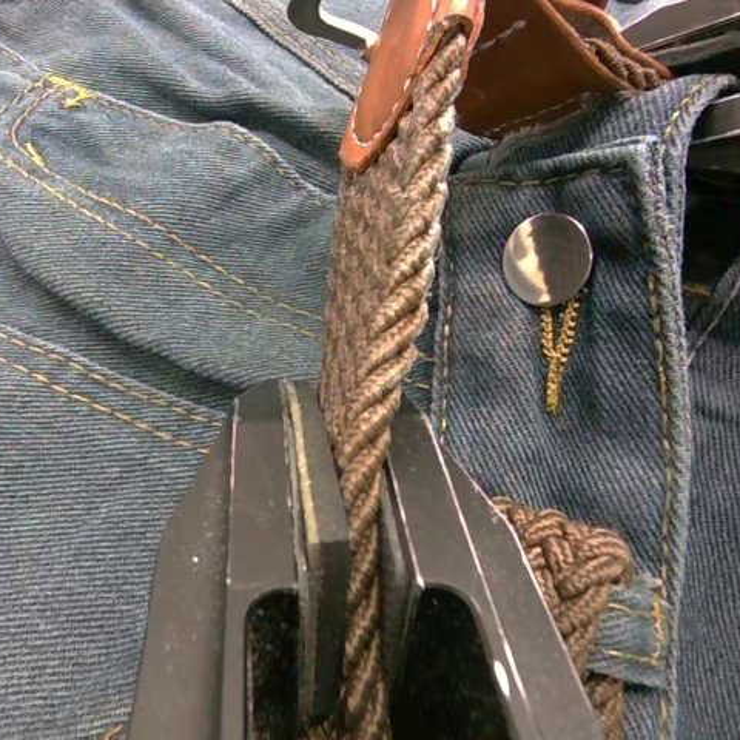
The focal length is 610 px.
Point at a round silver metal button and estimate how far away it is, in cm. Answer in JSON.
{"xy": [548, 258], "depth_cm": 10.3}
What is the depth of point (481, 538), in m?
0.06
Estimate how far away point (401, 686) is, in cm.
6.3
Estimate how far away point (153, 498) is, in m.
0.10
